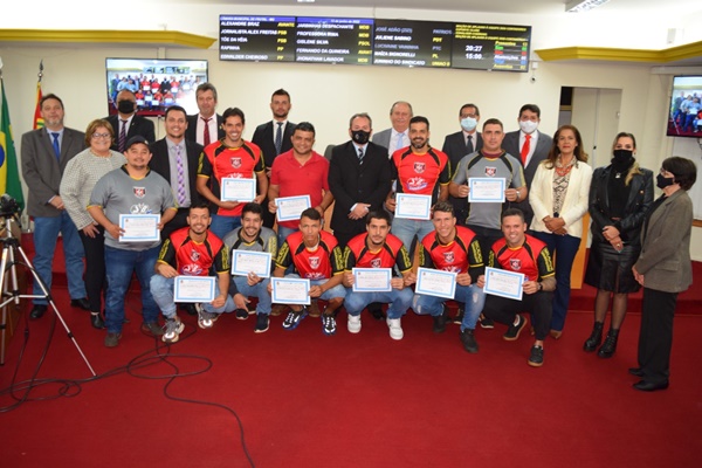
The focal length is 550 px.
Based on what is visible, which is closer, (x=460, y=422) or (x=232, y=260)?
(x=460, y=422)

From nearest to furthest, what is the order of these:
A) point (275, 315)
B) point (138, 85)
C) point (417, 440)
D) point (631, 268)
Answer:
1. point (417, 440)
2. point (631, 268)
3. point (275, 315)
4. point (138, 85)

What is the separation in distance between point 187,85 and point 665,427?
6.30 metres

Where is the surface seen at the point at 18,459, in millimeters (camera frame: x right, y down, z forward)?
(-1677, 1135, 2775)

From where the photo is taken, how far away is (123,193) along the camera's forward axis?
12.9 ft

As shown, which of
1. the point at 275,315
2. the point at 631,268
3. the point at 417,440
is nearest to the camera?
the point at 417,440

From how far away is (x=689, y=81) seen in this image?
22.4 ft

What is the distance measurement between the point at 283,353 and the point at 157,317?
3.81 ft

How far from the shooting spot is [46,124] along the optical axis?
448 centimetres

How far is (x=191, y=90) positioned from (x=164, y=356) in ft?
13.8

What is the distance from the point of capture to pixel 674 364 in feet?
13.6

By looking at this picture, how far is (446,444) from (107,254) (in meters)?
2.73

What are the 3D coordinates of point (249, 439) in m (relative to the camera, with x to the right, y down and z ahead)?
(-0.55, 1.12, 3.01)

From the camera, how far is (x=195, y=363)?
3.91m

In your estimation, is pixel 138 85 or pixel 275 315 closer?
pixel 275 315

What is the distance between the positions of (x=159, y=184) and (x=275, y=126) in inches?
54.1

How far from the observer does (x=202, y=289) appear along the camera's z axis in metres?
4.14

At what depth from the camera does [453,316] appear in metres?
5.00

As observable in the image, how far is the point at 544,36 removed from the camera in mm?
7301

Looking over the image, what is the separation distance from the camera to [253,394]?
3.49m

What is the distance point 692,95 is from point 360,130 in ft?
15.9

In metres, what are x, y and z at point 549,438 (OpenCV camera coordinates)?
(1.12, 1.15, 3.11)

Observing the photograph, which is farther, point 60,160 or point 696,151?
point 696,151
